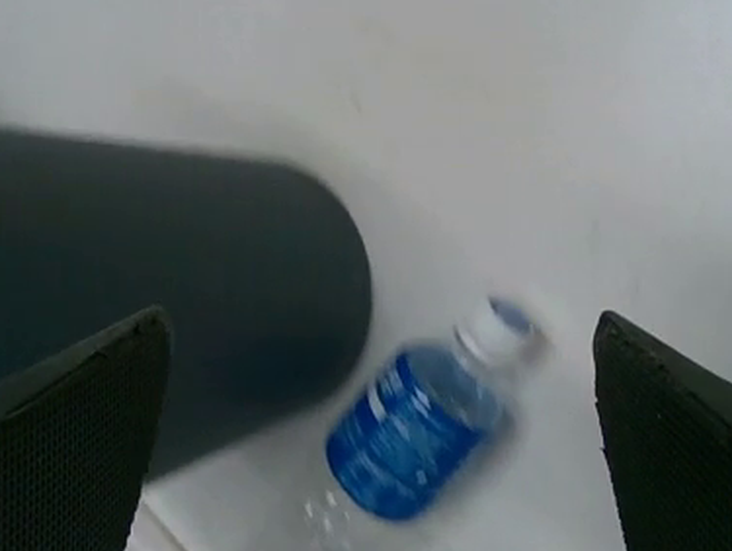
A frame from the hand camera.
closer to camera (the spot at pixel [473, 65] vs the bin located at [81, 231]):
The bin located at [81, 231].
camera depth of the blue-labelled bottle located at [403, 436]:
356 mm.
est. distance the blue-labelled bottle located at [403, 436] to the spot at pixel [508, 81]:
178 mm.
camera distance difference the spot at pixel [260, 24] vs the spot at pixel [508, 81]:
94 mm.
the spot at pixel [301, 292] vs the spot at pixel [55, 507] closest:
The spot at pixel [55, 507].
